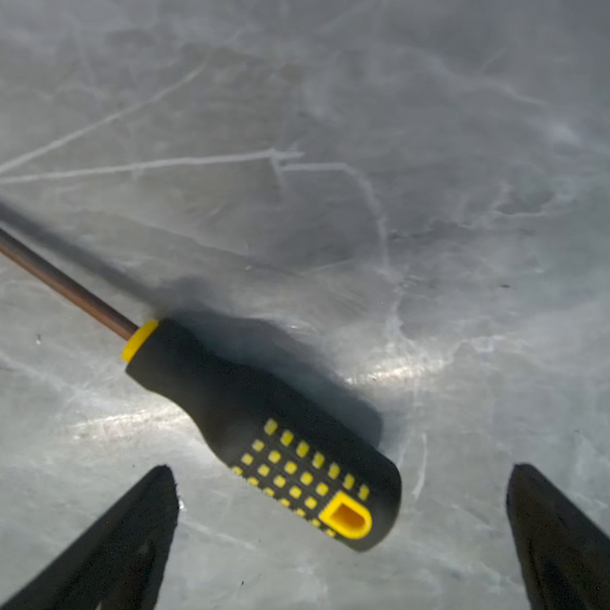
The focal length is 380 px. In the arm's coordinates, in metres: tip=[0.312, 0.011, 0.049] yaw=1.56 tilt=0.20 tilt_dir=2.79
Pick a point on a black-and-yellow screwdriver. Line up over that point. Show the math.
Black-and-yellow screwdriver: at (269, 432)
Where the gripper would land: (332, 424)
Error right in the image ≈ -0.018 m
Error up in the image ≈ 0.004 m
Image right, in the arm's axes = (cos(yaw), sin(yaw)) = (cos(1.56), sin(1.56)) = (0.011, 1.000)
Image up, in the arm's axes = (-sin(yaw), cos(yaw)) = (-1.000, 0.011)
Move = error right · image right + error up · image up = -0.018 · (0.011, 1.000) + 0.004 · (-1.000, 0.011) = (-0.004, -0.018) m
Target = tip + move = (0.312, 0.011) + (-0.004, -0.018) = (0.308, -0.007) m
Length of the move = √((-0.004)² + (-0.018)²) = 0.018 m
Lined up already (within 0.02 m)? 0.018 < 0.02, so yes
